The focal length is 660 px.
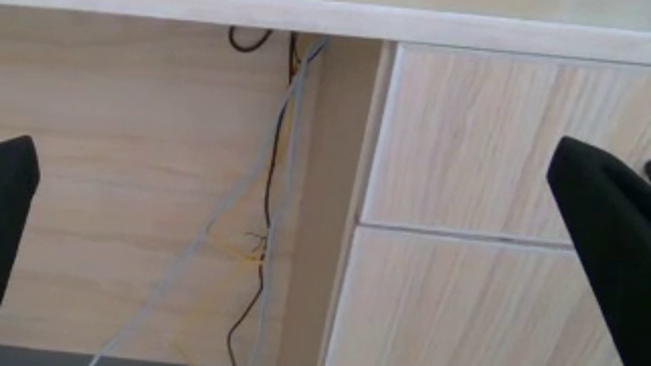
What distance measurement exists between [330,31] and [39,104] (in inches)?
26.73

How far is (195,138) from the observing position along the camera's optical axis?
91.7 centimetres

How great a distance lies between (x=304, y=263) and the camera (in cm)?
70.2

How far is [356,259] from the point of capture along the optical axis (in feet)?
1.482

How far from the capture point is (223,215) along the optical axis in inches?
39.13

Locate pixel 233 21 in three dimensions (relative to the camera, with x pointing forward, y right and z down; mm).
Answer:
(336, -49, -83)

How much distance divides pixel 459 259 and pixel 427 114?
0.394 feet

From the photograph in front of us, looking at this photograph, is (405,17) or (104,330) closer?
(405,17)

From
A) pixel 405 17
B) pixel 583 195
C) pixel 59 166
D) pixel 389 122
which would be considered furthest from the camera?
pixel 59 166

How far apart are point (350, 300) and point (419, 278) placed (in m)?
0.052

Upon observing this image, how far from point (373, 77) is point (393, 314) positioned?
7.42 inches

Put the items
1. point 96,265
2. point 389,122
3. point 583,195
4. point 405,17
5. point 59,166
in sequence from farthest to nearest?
point 96,265 > point 59,166 > point 389,122 > point 405,17 > point 583,195

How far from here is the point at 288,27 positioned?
1.113ft

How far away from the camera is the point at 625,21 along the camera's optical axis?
0.363 meters

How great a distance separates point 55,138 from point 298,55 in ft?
1.270

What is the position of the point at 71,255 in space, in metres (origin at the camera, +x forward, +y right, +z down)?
(1.056, -0.427, 0.123)

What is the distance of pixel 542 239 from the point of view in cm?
44.2

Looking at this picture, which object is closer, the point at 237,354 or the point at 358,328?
the point at 358,328

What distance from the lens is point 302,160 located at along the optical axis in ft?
2.964

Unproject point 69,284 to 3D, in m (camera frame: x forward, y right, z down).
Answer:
(1.095, -0.447, 0.178)

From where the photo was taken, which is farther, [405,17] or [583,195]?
[405,17]

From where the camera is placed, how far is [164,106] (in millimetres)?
886

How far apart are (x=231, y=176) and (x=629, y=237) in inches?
33.95
